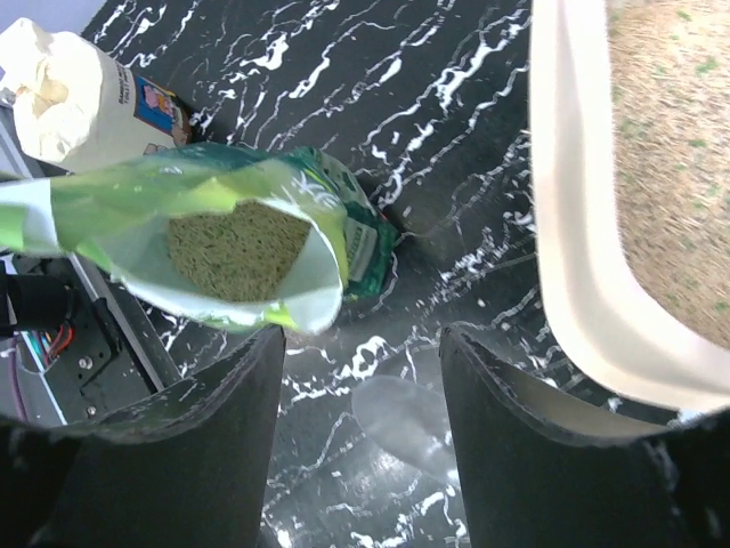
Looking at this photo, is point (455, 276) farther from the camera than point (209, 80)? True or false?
False.

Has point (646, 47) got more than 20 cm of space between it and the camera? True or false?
True.

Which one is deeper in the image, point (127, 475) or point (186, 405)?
Point (186, 405).

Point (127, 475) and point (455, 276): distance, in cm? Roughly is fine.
About 34 cm.

